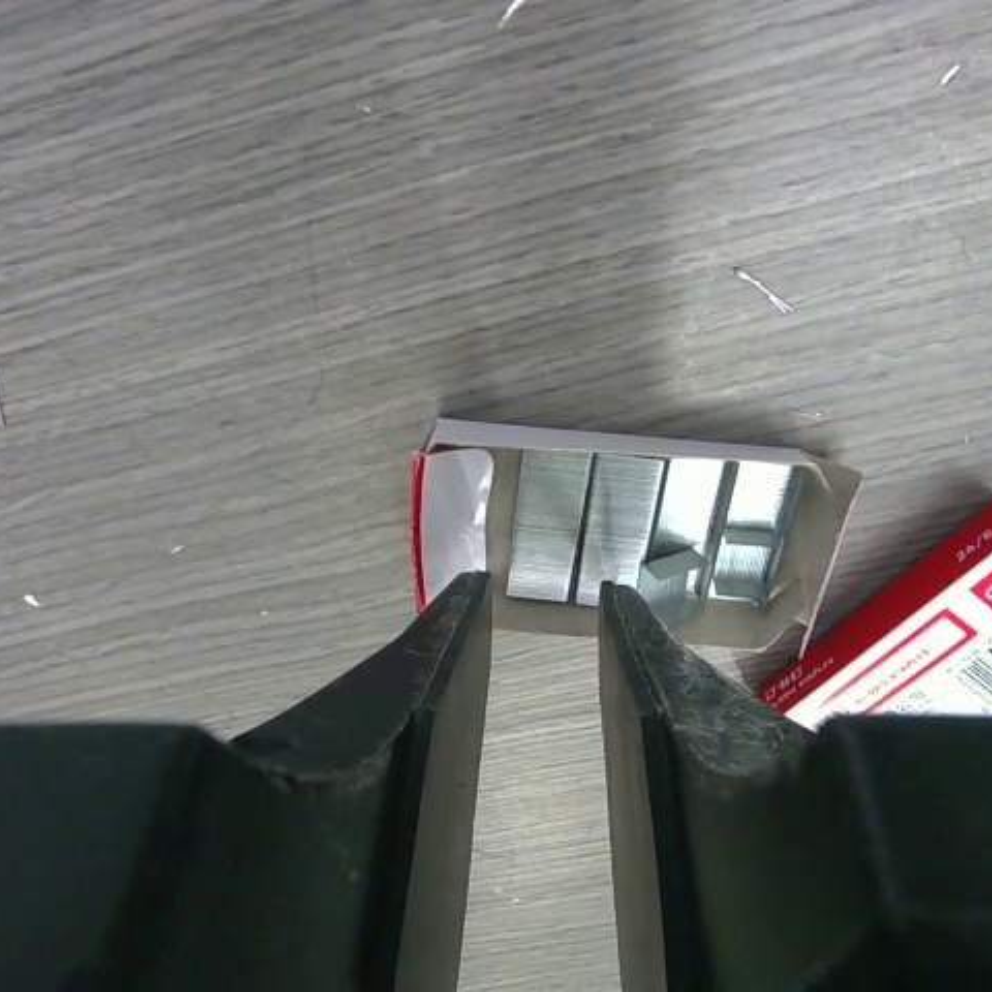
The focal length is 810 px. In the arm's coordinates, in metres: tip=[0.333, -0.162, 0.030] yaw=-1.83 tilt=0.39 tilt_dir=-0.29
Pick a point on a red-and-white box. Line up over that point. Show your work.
Red-and-white box: pixel (990, 629)
Going straight down, the gripper lands at: (540, 553)
Offset right in the picture ≈ 0.086 m
Offset up in the picture ≈ -0.007 m
Picture right, in the arm's axes = (cos(yaw), sin(yaw)) = (cos(-1.83), sin(-1.83)) = (-0.256, -0.967)
Picture up, in the arm's axes = (-sin(yaw), cos(yaw)) = (0.967, -0.256)
Move = offset right × picture right + offset up × picture up = 0.086 × (-0.256, -0.967) + (-0.007) × (0.967, -0.256) = (-0.029, -0.081) m
New position = tip + move = (0.333, -0.162) + (-0.029, -0.081) = (0.304, -0.243) m
Distance to move = √((-0.029)² + (-0.081)²) = 0.086 m
Lined up to begin with (within 0.02 m)? 0.086 ≥ 0.02, so no
